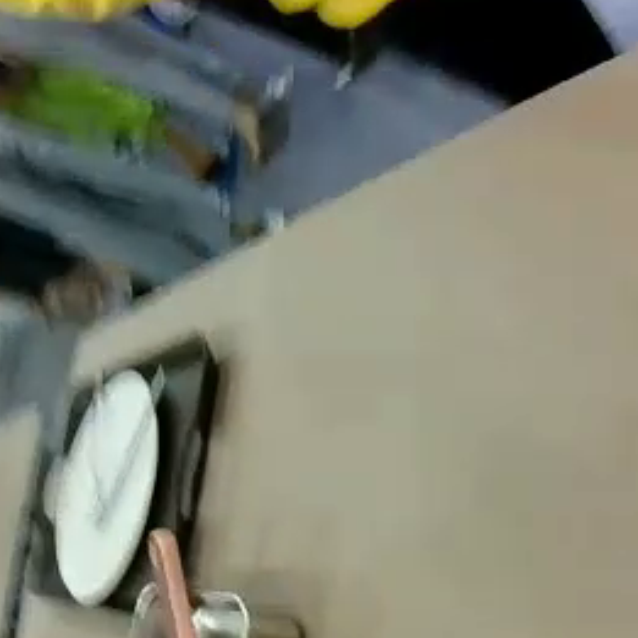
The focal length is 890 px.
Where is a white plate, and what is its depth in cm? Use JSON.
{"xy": [111, 463], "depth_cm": 99.3}
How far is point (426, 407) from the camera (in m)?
0.590
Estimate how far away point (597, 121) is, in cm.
51.6
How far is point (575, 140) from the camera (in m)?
0.528
